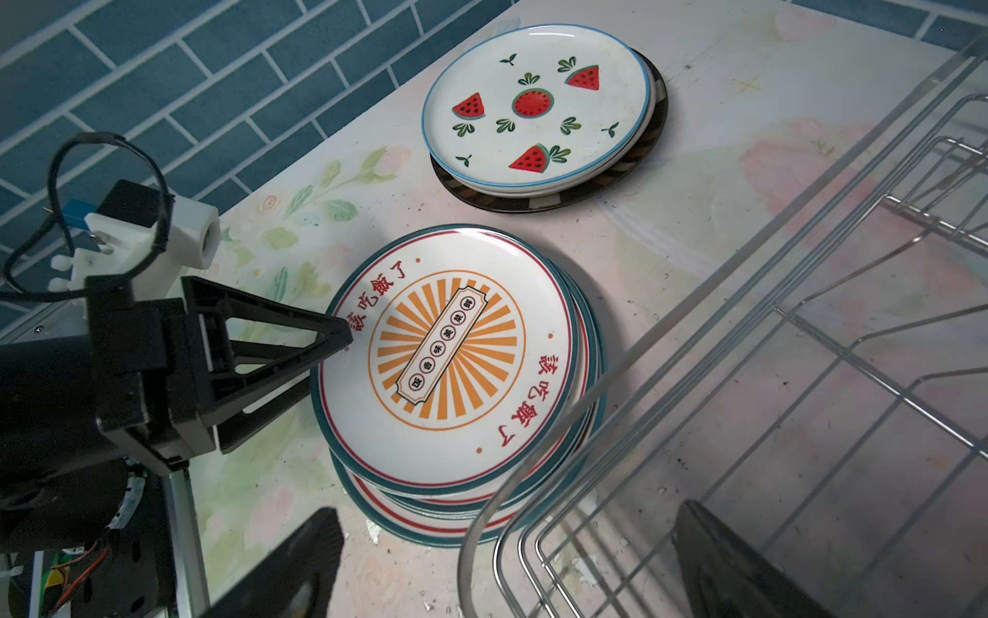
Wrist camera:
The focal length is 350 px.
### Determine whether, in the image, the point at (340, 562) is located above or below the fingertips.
Below

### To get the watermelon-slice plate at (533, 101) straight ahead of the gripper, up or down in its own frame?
Up

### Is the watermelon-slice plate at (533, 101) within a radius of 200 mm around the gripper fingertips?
No

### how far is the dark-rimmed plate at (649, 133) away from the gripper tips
311 mm

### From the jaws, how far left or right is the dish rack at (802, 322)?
Right: 203 mm

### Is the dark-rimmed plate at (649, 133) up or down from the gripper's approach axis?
Up

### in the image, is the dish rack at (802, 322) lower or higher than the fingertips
Higher

